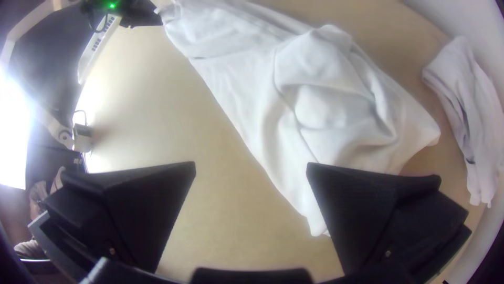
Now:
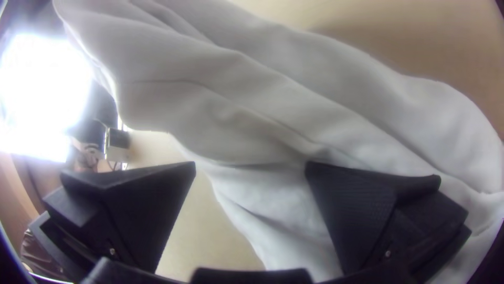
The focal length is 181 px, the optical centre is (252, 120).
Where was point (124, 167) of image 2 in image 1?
[88, 156]
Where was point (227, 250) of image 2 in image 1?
[181, 140]
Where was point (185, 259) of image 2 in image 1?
hidden
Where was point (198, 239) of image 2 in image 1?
[162, 148]
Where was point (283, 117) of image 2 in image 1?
[199, 54]
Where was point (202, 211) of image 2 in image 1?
[164, 126]
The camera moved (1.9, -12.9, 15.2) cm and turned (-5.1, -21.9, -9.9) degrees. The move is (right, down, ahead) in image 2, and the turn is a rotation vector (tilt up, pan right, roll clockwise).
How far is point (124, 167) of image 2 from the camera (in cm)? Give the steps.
In image 1: (88, 156)
Lens distortion: too large to triangulate
Depth ≈ 35.9 cm
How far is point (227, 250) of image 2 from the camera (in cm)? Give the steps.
In image 1: (181, 140)
Lens distortion: too large to triangulate
Depth ≈ 14.0 cm
